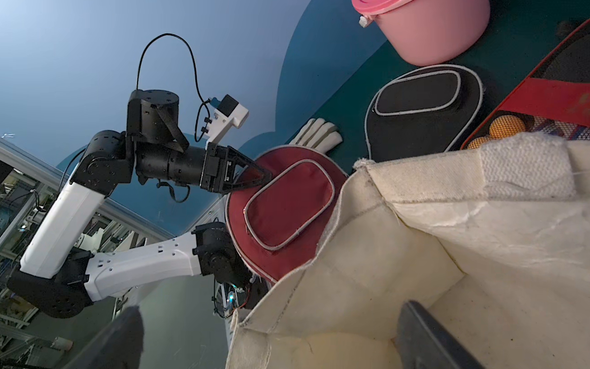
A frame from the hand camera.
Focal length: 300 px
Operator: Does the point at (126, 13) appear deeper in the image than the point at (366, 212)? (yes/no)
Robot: yes
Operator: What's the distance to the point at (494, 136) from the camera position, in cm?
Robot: roughly 45.3 centimetres
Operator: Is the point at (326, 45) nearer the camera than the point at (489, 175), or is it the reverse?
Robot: the point at (489, 175)
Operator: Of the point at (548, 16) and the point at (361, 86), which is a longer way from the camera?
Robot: the point at (361, 86)
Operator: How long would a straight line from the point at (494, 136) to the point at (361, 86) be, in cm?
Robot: roughly 36.4 centimetres
